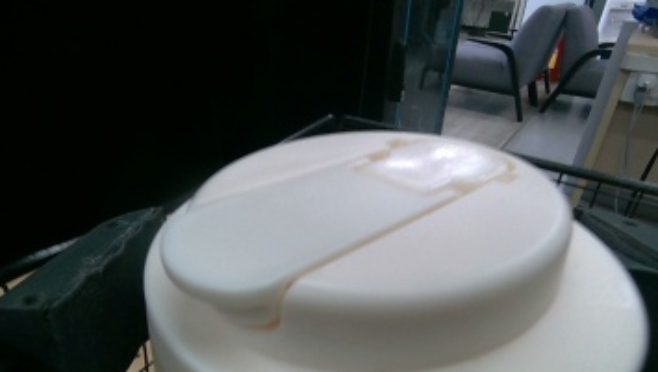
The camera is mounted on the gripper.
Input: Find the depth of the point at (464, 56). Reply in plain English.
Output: The distance between the lens and the point at (464, 56) is 3.00 m.
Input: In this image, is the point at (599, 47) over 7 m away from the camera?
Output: Nope
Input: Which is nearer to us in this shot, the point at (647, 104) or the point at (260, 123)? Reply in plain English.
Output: In the comparison between the point at (647, 104) and the point at (260, 123), the closer to the camera is the point at (647, 104).
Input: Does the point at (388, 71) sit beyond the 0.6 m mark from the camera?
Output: Yep
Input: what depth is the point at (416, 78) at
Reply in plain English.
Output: The point at (416, 78) sits 1.50 m from the camera.
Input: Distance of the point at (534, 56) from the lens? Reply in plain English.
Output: From the viewpoint of this photo, the point at (534, 56) is 2.89 m away.
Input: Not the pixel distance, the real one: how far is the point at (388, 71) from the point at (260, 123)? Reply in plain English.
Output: Taking depth into account, the point at (388, 71) and the point at (260, 123) are 0.47 m apart.
